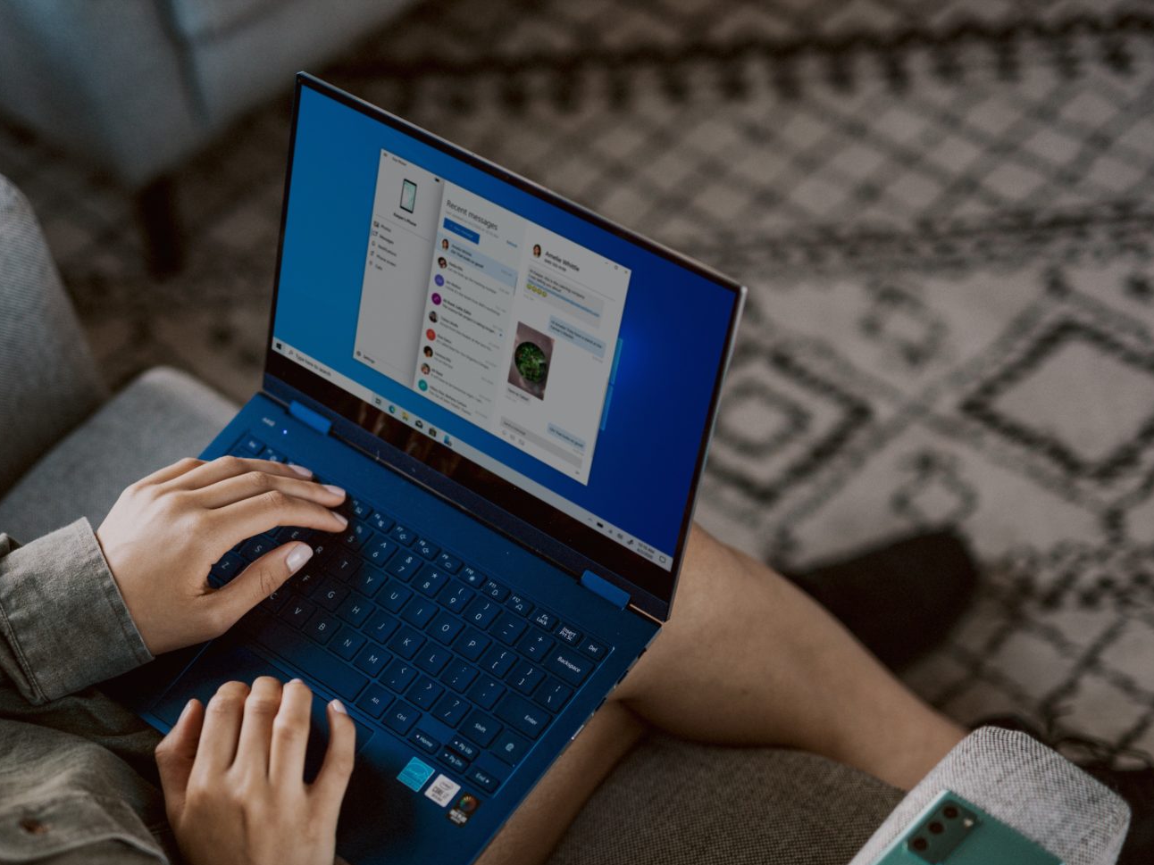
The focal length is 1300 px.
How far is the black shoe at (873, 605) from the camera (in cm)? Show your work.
Edge pixels: (789, 570), (902, 672)
Real size across the line of sight ≈ 15.8 cm
Apparent size = √((902 - 789)² + (672 - 570)²) = 152 px
Depth = focal length × real size / apparent size = 1300 × 15.8 / 152 = 135.1 cm
